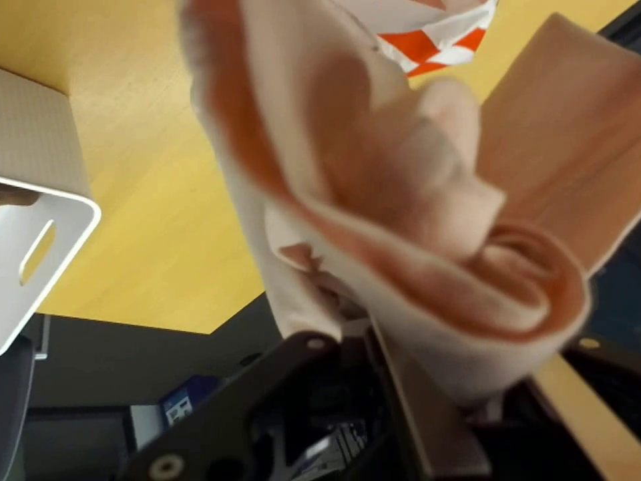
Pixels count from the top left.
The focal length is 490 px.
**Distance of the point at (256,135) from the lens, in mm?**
Depth: 126 millimeters.

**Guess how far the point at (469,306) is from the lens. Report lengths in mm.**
Roughly 112 millimeters from the viewpoint.

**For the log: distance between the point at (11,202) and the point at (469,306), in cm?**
It comes to 53.9 centimeters.

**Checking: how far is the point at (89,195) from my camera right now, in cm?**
I'd say 44.3 centimeters.

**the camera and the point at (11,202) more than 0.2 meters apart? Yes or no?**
Yes.

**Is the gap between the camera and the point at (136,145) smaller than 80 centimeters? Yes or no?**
Yes.

